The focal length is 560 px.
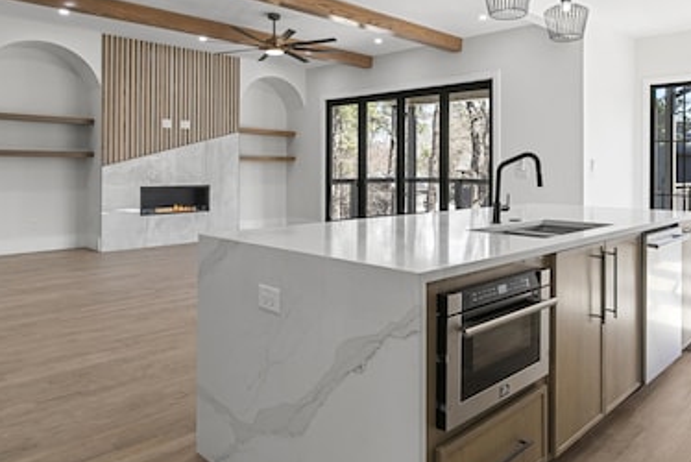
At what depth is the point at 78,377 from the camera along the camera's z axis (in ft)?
10.9

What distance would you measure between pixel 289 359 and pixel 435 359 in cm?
56

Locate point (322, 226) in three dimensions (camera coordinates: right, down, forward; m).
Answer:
(-0.09, -0.03, 2.52)

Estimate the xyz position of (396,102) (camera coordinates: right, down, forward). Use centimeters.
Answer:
(81, -200, 848)

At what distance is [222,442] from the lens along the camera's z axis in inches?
90.9

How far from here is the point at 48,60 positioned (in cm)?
781

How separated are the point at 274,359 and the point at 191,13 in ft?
18.8

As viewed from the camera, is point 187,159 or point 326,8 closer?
point 326,8

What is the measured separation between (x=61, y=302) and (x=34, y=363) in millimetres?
1609

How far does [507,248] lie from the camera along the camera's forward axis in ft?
6.19

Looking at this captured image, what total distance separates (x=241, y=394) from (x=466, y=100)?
243 inches

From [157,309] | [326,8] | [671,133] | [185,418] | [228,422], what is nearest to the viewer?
[228,422]

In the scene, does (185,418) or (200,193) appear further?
(200,193)

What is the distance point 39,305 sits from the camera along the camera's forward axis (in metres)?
4.94

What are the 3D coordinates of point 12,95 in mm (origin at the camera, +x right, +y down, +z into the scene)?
(-4264, -1797, 7617)

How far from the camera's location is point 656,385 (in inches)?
117

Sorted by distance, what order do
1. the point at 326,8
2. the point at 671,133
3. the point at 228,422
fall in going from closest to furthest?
the point at 228,422 < the point at 326,8 < the point at 671,133

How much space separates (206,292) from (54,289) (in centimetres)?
386

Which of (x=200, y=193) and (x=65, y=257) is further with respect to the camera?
(x=200, y=193)

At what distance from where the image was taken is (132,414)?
2.84 metres

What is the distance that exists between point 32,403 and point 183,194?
19.8 ft

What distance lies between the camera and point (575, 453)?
2.31m

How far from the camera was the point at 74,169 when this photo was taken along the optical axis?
27.1 ft
